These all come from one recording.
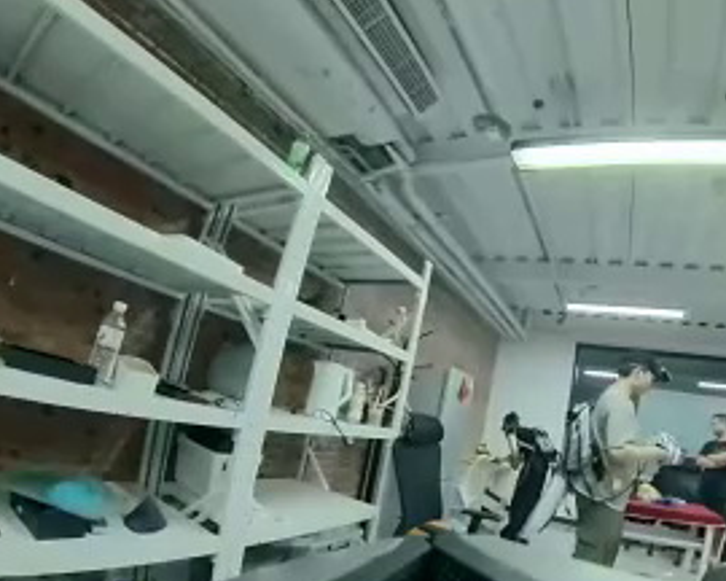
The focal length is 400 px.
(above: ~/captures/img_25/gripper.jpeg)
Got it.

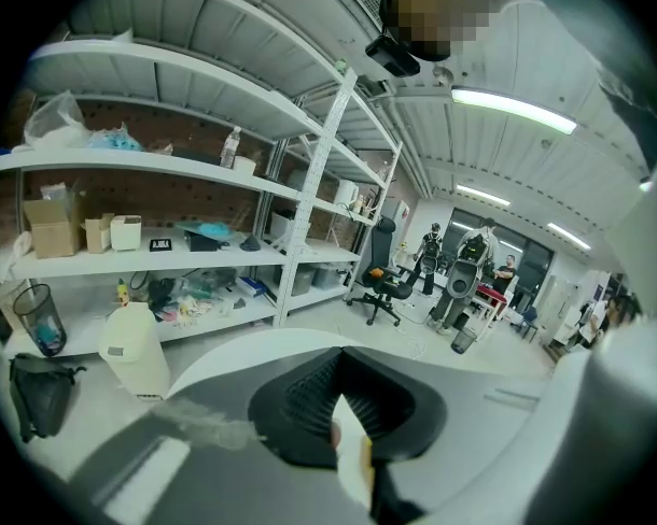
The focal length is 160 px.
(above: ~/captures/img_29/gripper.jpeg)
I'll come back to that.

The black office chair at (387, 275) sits 1.48 m from the camera.
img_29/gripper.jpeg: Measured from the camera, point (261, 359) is 0.29 m away.
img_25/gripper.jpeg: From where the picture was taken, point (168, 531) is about 1.06 m away.
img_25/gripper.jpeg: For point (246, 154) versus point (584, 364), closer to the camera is point (246, 154).
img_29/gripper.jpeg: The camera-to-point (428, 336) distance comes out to 1.60 m.
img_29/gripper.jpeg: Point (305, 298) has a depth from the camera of 1.38 m.
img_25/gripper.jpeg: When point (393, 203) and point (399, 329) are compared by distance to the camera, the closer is point (399, 329).
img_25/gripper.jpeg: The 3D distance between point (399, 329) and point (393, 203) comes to 0.92 m.
